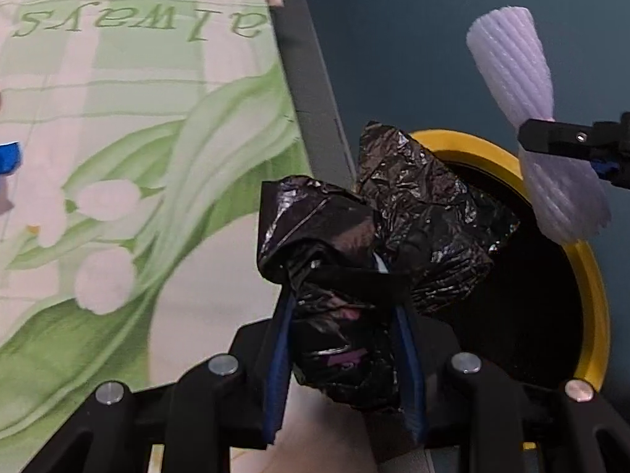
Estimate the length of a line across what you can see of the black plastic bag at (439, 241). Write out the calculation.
Physical span: about 6.6 cm
Endpoints: (357, 181), (485, 276)
Apparent span = sqrt((485 - 357)^2 + (276 - 181)^2) = 159 px
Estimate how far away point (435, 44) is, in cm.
71.7
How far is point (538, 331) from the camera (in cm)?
34.3
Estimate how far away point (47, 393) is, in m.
0.160
